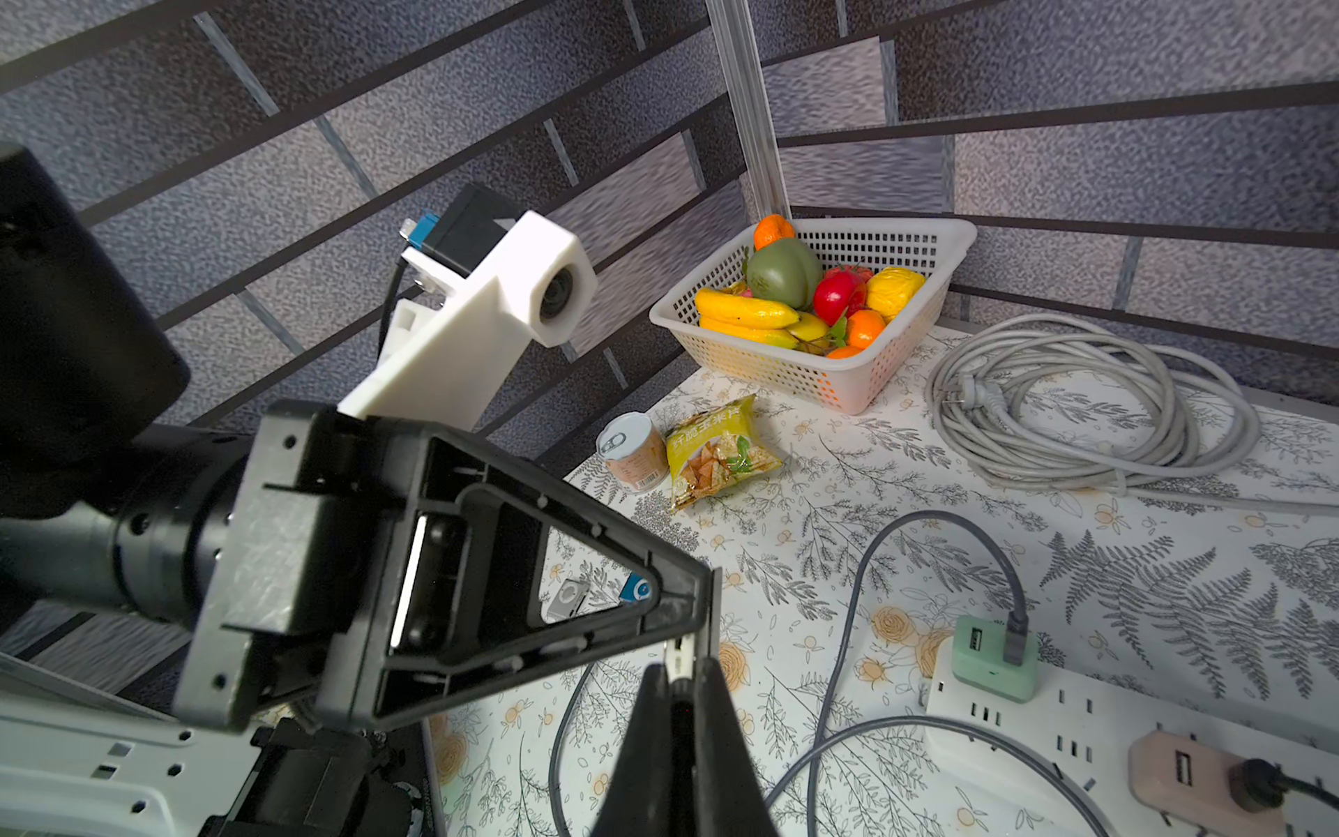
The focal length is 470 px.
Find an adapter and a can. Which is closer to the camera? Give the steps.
Adapter: pixel (983, 669), depth ≈ 27.6 cm
Can: pixel (630, 443), depth ≈ 55.6 cm
Comparison: 27.6 < 55.6
Closer: adapter
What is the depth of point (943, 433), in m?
0.451
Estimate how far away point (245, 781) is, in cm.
29.5
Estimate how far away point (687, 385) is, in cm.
70.4
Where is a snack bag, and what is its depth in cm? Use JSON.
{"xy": [713, 448], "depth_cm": 52.2}
